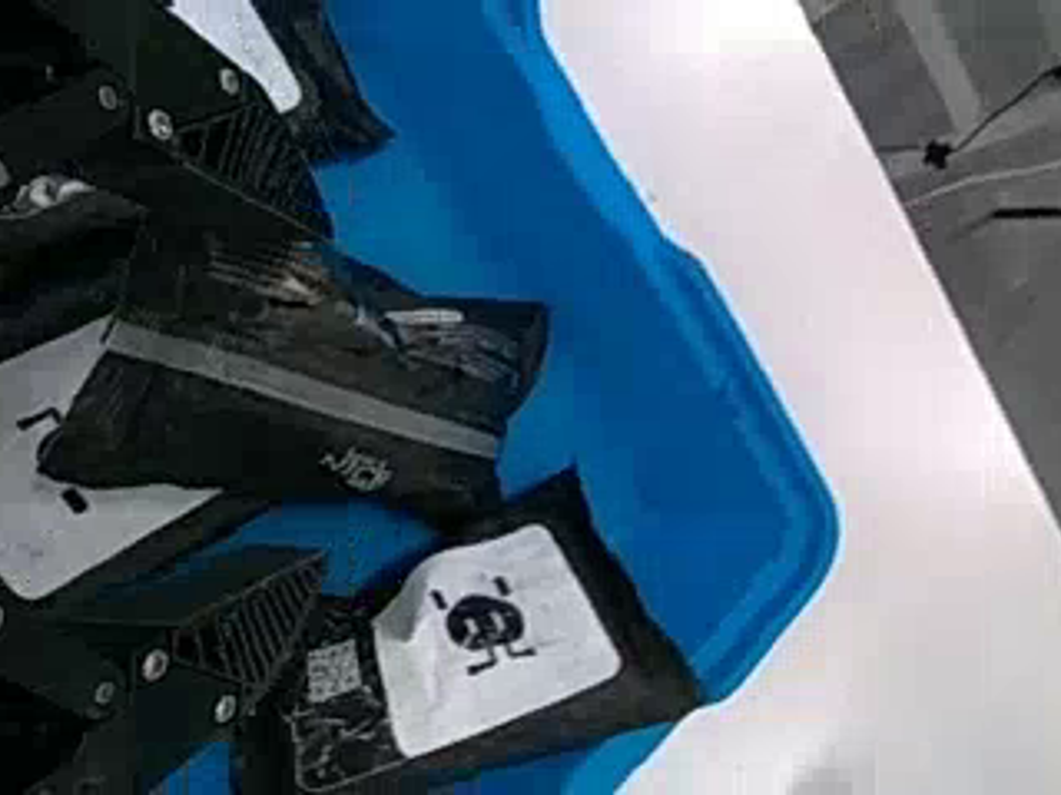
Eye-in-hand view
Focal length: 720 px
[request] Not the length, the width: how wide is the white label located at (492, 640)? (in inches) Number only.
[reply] 2.5
